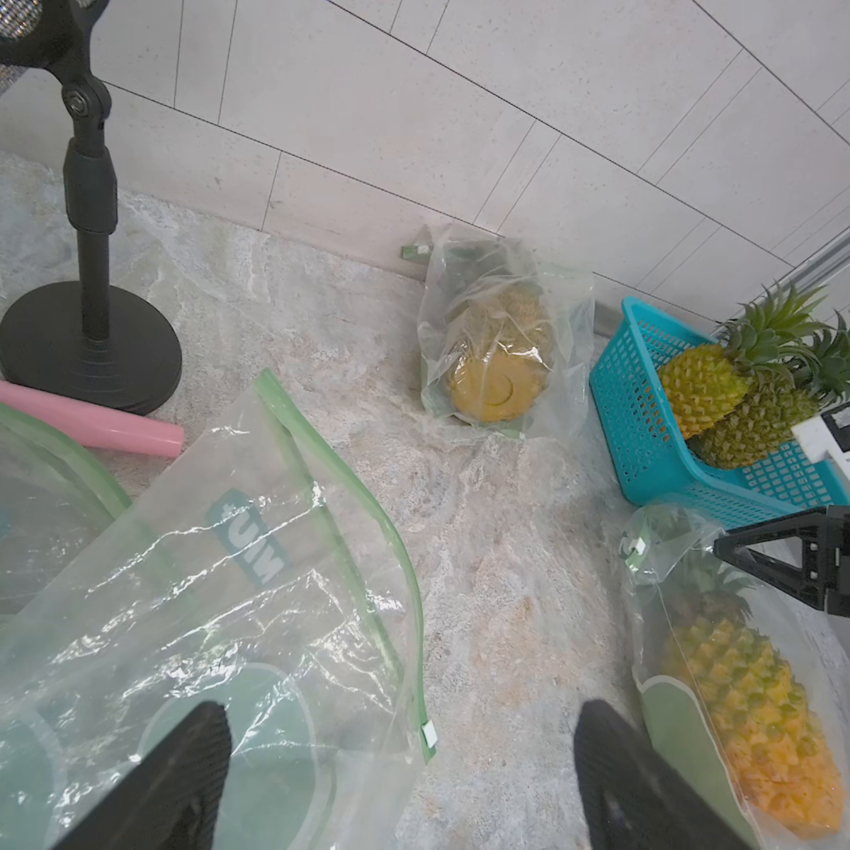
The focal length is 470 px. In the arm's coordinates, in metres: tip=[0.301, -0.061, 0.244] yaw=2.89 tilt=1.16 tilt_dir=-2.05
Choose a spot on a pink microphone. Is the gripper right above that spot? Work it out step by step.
Pink microphone: pixel (61, 411)
Going straight down, the gripper lands at: (217, 784)
Offset right in the image ≈ -0.136 m
Offset up in the image ≈ 0.174 m
Image right, in the arm's axes = (cos(yaw), sin(yaw)) = (cos(2.89), sin(2.89)) = (-0.969, 0.249)
Image up, in the arm's axes = (-sin(yaw), cos(yaw)) = (-0.249, -0.969)
Move = offset right * image right + offset up * image up = -0.136 * (-0.969, 0.249) + 0.174 * (-0.249, -0.969) = (0.088, -0.202) m
Goal = tip + move = (0.301, -0.061) + (0.088, -0.202) = (0.389, -0.263) m
Length of the move = sqrt(0.088^2 + (-0.202)^2) = 0.220 m
Lined up (within 0.02 m)? 0.220 >= 0.02, so no
